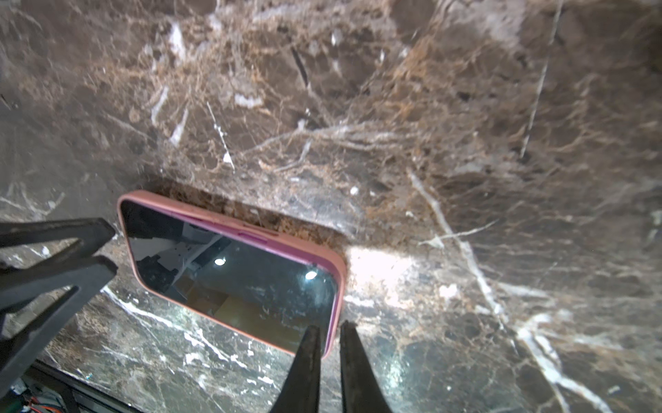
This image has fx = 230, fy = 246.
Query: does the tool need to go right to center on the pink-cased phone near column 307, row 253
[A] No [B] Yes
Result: [A]
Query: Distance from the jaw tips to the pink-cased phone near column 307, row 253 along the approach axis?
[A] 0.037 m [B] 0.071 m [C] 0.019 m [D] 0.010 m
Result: [A]
